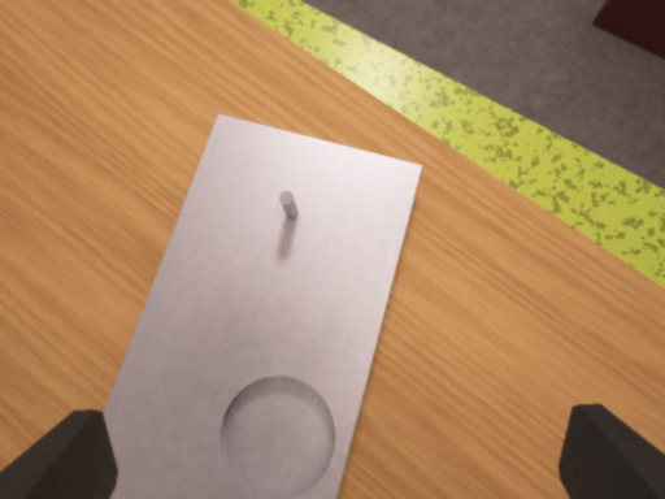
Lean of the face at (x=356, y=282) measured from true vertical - 90 degrees
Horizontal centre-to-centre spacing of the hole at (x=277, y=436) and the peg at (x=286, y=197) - 9.0 cm
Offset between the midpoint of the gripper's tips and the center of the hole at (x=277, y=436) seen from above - 2.9 cm
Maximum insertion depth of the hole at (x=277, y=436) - 0.8 cm
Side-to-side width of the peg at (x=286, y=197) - 0.6 cm
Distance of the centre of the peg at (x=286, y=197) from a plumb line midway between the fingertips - 7.6 cm
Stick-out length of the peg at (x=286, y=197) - 2.1 cm
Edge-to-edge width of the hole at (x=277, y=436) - 4.5 cm
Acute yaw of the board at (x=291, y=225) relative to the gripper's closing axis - 73 degrees
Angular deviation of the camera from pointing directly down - 13 degrees
